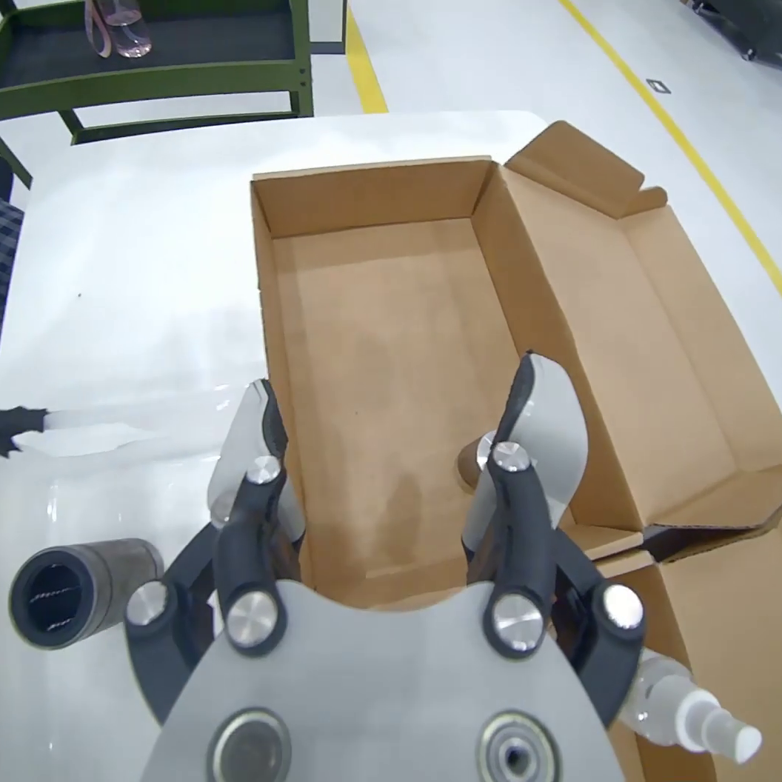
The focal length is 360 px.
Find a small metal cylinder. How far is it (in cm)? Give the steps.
Location: (69, 593)
Edge pixels: (67, 545), (103, 628)
Size in the image = sqrt((103 - 67)^2 + (628 - 545)^2) = 90 px
True size ≈ 4.8 cm
Depth = focal length * true size / size in the image = 360 * 4.8 / 90 = 19.2 cm
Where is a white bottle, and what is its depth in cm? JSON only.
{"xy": [665, 707], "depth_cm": 14.6}
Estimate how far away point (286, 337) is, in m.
0.30
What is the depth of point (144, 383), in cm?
28.6
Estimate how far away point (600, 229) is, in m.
0.36
